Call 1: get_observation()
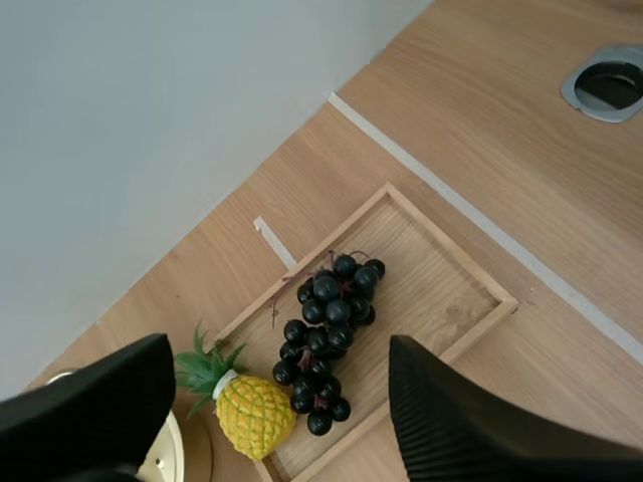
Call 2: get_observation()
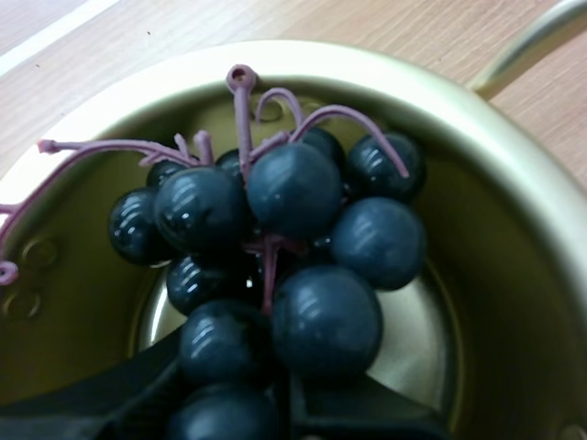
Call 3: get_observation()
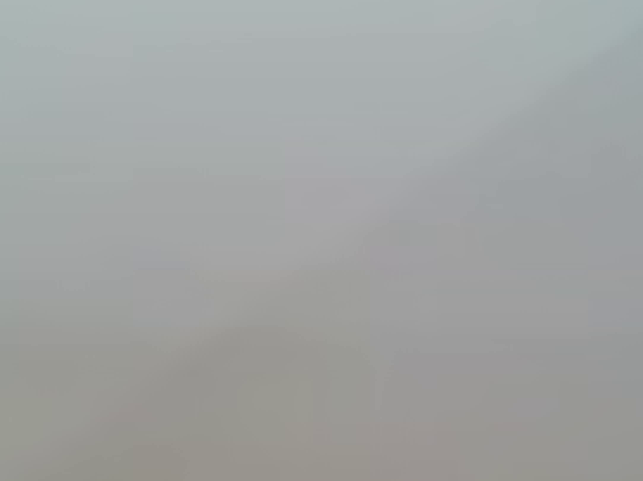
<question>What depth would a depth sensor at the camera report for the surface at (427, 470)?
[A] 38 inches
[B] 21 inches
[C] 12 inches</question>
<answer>B</answer>
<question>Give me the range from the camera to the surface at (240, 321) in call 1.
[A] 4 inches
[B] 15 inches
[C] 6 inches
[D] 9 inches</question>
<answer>B</answer>
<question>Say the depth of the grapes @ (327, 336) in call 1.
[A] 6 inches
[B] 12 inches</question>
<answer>B</answer>
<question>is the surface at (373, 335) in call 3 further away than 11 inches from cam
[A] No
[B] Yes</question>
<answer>B</answer>
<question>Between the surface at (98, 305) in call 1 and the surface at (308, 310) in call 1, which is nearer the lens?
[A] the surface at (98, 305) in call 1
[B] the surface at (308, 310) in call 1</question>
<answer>B</answer>
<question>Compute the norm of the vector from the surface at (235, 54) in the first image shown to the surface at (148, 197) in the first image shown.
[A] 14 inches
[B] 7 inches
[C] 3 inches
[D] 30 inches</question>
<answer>B</answer>
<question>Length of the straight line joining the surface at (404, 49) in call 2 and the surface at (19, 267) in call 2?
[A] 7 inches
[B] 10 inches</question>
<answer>A</answer>
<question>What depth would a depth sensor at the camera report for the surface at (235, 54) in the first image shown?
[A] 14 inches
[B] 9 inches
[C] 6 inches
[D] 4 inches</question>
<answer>A</answer>
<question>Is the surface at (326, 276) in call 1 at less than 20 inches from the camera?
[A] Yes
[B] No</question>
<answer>A</answer>
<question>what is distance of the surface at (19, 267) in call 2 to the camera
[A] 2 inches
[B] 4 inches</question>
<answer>B</answer>
